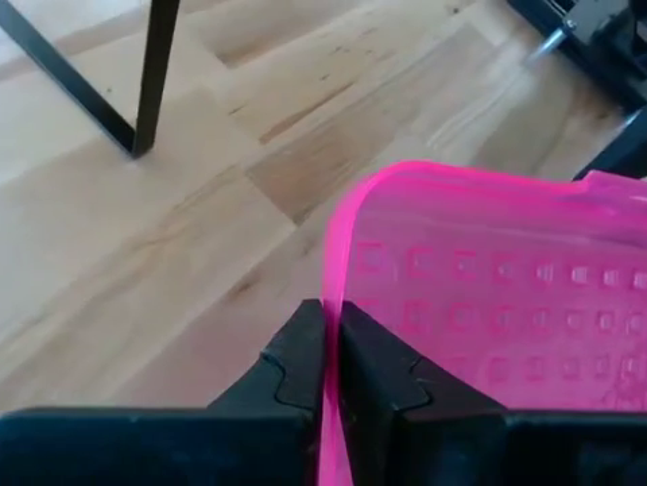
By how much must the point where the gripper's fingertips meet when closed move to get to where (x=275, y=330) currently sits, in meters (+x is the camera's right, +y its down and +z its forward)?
(-0.024, 0.017, 0.075)

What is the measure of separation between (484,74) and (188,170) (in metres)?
0.263

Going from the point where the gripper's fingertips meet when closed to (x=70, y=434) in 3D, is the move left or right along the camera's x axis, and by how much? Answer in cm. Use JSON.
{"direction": "left", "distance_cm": 2.3}

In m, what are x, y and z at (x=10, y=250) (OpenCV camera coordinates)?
(-0.116, 0.003, 0.153)

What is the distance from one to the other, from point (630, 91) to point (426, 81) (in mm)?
235

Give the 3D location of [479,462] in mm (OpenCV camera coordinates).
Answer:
(15, 21, 42)

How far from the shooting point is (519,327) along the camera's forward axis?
0.154 meters

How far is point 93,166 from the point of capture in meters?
0.180

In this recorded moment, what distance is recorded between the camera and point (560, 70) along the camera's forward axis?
0.413 m

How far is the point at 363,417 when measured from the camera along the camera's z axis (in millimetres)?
76

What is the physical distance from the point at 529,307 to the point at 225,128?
15.9cm

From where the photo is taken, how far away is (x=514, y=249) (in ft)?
0.499

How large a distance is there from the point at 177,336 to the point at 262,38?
186 millimetres

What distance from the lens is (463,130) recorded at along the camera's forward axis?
306 millimetres

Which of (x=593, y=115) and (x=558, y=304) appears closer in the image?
(x=558, y=304)

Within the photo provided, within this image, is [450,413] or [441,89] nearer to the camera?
[450,413]

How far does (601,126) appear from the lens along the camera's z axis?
0.399m

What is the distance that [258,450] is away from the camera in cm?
3.5

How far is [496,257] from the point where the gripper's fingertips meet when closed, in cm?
7.0

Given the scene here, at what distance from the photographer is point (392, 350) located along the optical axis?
78mm

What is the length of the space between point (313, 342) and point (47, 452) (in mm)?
51

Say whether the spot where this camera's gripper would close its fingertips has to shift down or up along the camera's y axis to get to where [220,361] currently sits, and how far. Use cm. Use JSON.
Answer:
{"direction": "down", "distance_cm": 2.6}

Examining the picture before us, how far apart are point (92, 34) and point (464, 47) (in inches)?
10.93

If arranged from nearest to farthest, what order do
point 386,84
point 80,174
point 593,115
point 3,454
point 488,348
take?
point 3,454 → point 488,348 → point 80,174 → point 386,84 → point 593,115

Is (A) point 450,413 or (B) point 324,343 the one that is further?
(B) point 324,343

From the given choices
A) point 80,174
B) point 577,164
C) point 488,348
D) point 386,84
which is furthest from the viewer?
point 577,164

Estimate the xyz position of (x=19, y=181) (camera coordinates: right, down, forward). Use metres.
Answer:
(-0.121, -0.024, 0.165)
